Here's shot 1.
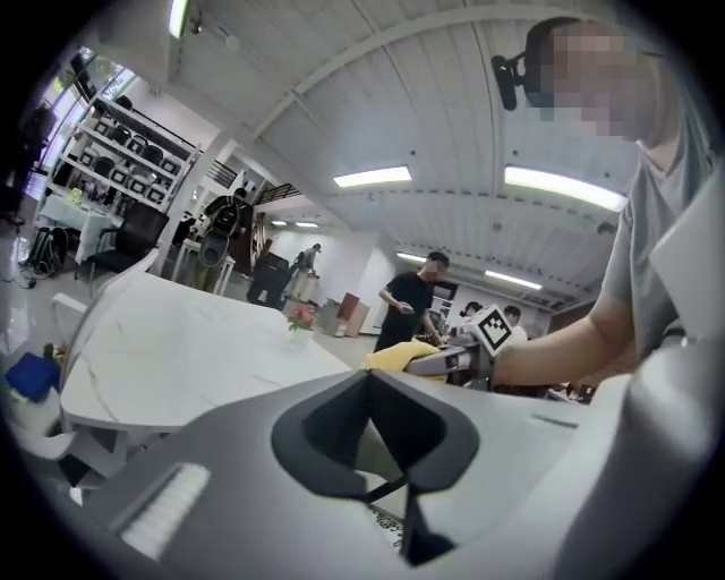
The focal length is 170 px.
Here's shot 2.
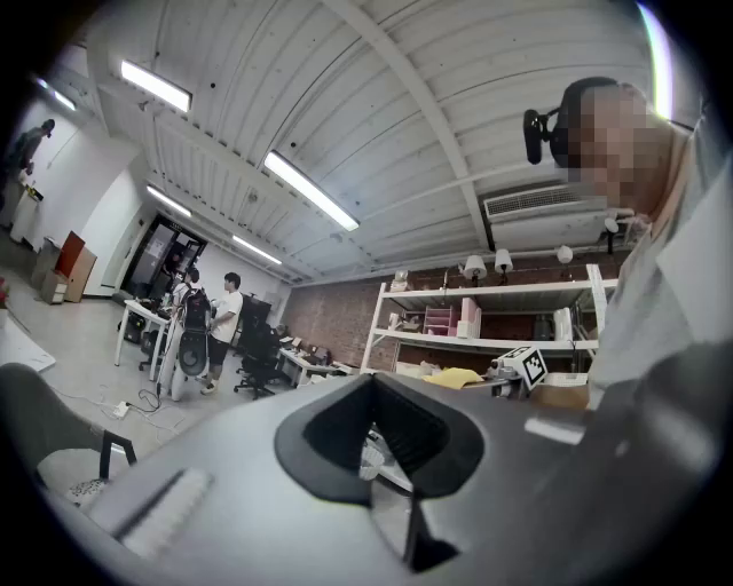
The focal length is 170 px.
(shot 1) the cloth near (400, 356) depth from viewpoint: 27 centimeters.
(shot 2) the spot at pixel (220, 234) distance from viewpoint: 331 centimeters.
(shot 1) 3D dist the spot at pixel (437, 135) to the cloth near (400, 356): 214 centimeters.
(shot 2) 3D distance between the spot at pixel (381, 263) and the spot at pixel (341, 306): 117 centimeters.
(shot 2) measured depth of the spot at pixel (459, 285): 209 centimeters.
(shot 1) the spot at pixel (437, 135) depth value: 136 centimeters.
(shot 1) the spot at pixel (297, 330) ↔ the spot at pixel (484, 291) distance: 536 centimeters.
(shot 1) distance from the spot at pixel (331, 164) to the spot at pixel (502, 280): 455 centimeters.
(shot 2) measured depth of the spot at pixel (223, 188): 210 centimeters.
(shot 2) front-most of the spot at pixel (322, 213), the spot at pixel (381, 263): The spot at pixel (322, 213).
